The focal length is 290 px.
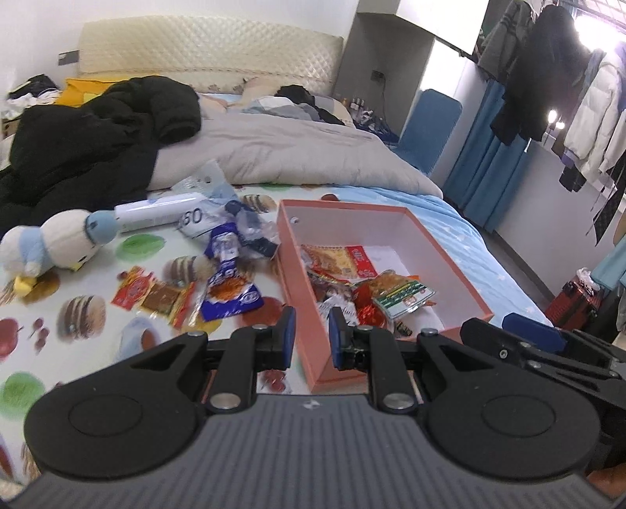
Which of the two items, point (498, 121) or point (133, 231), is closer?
point (133, 231)

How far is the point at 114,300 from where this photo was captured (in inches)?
16.35

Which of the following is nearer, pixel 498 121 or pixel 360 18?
pixel 498 121

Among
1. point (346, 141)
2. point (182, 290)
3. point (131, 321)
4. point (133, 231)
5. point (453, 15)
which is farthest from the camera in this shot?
point (453, 15)

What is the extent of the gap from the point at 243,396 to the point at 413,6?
2000 millimetres

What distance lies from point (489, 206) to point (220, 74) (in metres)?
2.254

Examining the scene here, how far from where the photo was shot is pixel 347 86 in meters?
1.936

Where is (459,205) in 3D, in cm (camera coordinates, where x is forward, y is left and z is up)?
(233.6, -129.4, 42.7)

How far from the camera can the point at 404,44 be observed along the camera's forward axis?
1.652 metres

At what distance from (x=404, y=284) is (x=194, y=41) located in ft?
6.045

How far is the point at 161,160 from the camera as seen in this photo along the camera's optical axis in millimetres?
663

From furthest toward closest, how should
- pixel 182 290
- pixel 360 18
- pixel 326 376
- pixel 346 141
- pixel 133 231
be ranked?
pixel 360 18, pixel 346 141, pixel 133 231, pixel 182 290, pixel 326 376

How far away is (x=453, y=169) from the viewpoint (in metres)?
2.324

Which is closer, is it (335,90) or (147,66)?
(147,66)

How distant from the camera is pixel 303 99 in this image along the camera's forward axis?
58.30 inches

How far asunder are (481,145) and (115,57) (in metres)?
2.794

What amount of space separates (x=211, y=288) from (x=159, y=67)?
5.587 feet

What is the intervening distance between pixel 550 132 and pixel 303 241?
2002 mm

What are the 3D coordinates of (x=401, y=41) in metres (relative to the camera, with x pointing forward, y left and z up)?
(1.671, -0.653, 1.558)

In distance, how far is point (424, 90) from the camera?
1.679 m

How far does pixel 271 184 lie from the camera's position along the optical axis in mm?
829

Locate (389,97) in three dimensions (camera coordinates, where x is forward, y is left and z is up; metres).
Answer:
(1.918, -0.577, 1.171)

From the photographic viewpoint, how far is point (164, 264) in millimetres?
508
